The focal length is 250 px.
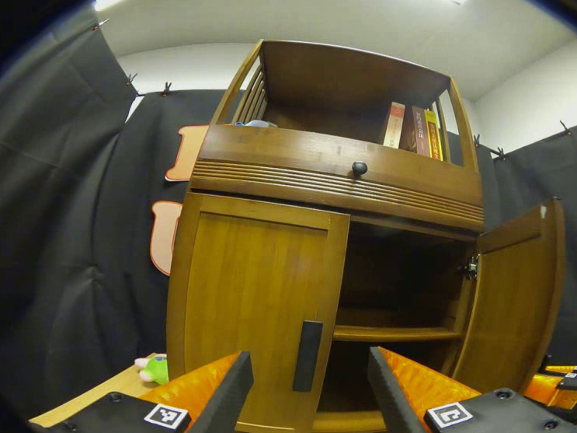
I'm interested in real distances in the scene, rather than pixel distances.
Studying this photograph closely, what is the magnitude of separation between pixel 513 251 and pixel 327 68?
74.8 centimetres

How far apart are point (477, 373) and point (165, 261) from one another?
0.996 metres

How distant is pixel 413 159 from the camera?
0.416m

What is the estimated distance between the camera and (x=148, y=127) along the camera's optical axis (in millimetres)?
980

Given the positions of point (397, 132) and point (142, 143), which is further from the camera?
point (142, 143)

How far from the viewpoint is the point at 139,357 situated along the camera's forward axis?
31.80 inches

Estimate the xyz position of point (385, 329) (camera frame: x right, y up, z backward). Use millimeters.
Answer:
(180, -238, -395)

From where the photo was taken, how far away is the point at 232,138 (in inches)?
16.93

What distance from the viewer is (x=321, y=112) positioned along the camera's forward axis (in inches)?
33.97

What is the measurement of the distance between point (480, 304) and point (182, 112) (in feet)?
4.347

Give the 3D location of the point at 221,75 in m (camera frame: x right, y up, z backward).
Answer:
(-0.403, 0.934, -1.197)

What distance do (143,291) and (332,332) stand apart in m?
0.851

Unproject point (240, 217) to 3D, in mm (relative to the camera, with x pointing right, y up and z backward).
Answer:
(-76, -1, -388)

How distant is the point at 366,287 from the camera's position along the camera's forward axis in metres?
0.688

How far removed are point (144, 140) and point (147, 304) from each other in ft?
2.660

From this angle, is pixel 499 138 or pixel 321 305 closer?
pixel 321 305

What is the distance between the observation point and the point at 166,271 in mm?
837

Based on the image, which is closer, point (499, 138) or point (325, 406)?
point (325, 406)

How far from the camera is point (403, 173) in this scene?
40.7cm

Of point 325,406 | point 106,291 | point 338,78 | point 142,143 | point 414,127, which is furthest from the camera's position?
point 142,143

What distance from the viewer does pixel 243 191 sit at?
1.301 ft

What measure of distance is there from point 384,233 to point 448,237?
0.413ft

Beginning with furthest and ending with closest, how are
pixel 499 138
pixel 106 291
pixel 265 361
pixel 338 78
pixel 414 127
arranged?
pixel 499 138 > pixel 106 291 > pixel 338 78 > pixel 414 127 > pixel 265 361
